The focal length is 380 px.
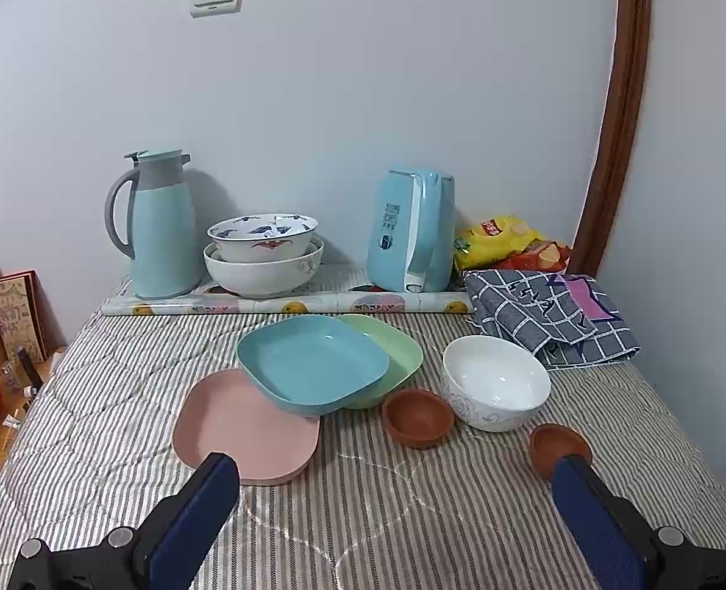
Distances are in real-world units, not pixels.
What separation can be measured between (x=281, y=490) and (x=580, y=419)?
14.14 inches

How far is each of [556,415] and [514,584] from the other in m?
0.229

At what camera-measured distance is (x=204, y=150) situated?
608 mm

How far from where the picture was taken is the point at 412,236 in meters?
0.561

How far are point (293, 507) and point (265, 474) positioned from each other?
0.041 meters

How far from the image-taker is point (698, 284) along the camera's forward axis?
0.460m

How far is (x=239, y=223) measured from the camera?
64.3 centimetres

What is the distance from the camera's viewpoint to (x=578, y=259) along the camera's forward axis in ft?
2.542

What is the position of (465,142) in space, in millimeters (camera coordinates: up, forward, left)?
(298, 662, -188)

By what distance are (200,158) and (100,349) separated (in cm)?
37.2

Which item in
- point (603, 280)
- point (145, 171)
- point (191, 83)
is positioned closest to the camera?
point (145, 171)

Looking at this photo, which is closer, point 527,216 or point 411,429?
point 411,429

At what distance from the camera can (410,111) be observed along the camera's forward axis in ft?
2.058

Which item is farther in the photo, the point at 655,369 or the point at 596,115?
the point at 596,115

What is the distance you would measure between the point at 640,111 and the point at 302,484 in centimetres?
90.0

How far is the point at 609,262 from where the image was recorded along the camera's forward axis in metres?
0.711

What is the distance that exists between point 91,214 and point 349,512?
736mm

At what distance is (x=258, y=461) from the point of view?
0.314 meters

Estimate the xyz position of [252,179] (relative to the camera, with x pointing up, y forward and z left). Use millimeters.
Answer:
(215, 647, 204)

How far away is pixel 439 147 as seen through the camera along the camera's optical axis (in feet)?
2.174

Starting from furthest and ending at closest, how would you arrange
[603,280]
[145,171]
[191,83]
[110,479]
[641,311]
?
[603,280] → [641,311] → [191,83] → [145,171] → [110,479]

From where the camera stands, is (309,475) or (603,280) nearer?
(309,475)

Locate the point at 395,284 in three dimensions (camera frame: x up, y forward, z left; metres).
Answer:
(0.016, 0.605, -0.053)
